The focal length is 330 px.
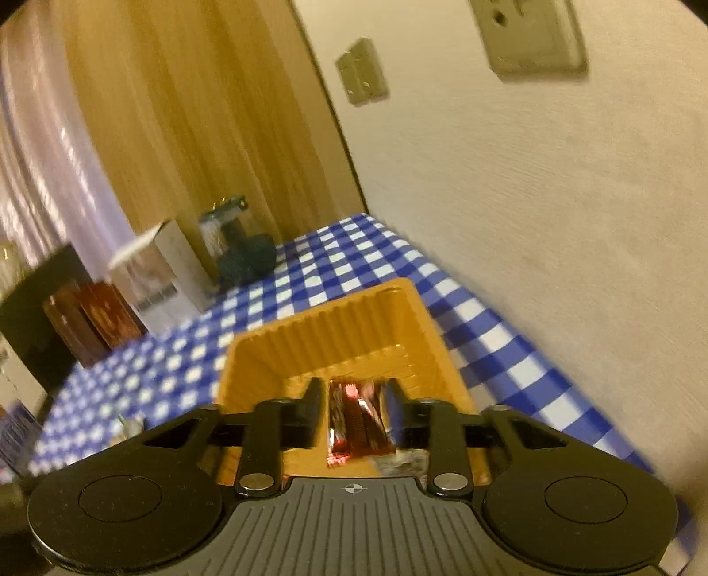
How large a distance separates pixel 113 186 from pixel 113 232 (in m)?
0.208

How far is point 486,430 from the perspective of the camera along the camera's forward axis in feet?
0.270

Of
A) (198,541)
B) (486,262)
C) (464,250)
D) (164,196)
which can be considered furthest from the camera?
(164,196)

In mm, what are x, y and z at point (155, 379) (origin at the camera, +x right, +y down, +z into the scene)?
(-333, 122, 485)

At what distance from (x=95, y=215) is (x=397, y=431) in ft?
3.117

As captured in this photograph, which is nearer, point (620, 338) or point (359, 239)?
point (620, 338)

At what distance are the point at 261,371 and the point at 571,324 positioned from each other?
0.319 metres

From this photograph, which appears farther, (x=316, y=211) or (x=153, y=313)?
(x=316, y=211)

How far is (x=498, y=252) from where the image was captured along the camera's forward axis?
0.303m

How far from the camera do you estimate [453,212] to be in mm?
361

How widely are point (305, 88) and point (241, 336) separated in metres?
0.532

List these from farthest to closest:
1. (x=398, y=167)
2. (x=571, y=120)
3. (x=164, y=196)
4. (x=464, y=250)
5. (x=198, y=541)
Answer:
(x=164, y=196)
(x=398, y=167)
(x=464, y=250)
(x=571, y=120)
(x=198, y=541)

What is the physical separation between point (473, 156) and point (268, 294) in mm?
422

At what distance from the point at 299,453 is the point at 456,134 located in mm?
336

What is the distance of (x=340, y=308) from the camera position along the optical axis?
0.352m

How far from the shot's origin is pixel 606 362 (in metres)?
0.195

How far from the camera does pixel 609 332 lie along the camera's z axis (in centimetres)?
18.4

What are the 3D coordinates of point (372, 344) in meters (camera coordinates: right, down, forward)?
(0.023, 0.041, 0.366)

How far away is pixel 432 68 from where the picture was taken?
0.243m

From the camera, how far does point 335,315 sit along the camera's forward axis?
0.356m

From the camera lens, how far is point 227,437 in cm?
8.1

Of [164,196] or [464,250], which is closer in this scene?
[464,250]

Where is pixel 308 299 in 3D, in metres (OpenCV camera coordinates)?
(-0.067, -0.011, 0.516)
